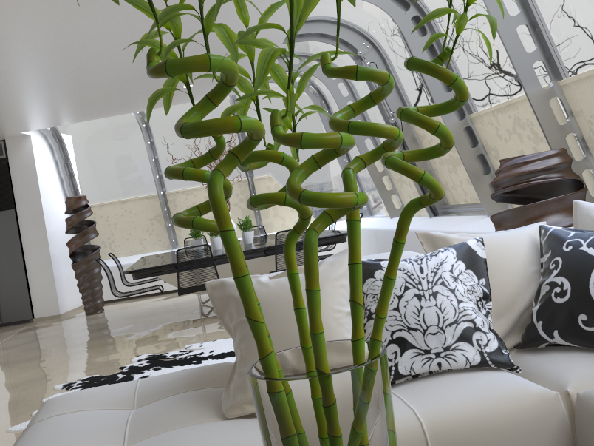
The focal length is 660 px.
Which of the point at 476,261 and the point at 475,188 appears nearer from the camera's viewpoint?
the point at 476,261

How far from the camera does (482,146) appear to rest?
6376 millimetres

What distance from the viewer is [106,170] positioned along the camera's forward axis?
37.1 feet

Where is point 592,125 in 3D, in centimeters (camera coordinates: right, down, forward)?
(212, -70, 467)

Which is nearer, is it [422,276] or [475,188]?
[422,276]

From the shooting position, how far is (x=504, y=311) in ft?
8.23

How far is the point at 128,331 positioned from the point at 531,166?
211 inches

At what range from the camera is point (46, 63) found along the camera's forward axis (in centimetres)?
633

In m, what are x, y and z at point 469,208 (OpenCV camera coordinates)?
(1.88, -0.15, 7.11)

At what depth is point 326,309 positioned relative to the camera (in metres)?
2.33

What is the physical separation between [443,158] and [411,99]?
809 mm

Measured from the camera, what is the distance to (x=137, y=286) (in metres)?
11.2

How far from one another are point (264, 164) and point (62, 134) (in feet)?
35.3

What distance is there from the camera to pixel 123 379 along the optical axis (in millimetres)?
5268

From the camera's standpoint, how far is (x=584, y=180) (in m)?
5.08

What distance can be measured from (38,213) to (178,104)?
2.86 m

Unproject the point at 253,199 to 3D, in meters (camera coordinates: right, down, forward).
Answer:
(-0.07, -0.04, 1.02)

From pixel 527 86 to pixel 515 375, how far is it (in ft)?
10.3

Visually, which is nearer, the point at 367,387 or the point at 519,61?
the point at 367,387

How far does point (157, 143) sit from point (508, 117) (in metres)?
6.92

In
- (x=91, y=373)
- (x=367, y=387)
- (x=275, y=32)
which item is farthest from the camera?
(x=275, y=32)

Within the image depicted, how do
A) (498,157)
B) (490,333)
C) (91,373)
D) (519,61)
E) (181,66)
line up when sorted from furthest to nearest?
1. (498,157)
2. (91,373)
3. (519,61)
4. (490,333)
5. (181,66)

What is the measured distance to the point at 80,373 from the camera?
5810 mm
